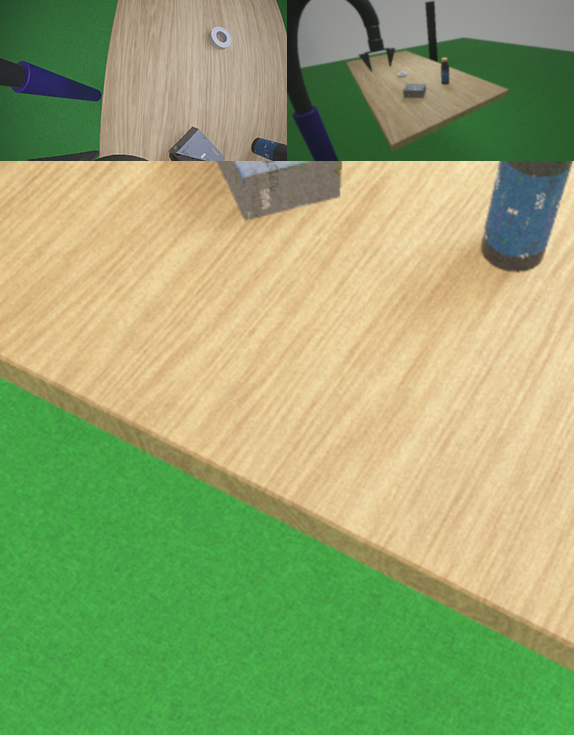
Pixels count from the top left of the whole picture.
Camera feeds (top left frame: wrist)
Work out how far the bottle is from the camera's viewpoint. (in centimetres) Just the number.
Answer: 23.7
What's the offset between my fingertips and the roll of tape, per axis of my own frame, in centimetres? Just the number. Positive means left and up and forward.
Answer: -21.9, +23.4, +15.4
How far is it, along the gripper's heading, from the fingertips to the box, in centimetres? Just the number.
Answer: 11.8
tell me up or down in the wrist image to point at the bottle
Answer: down
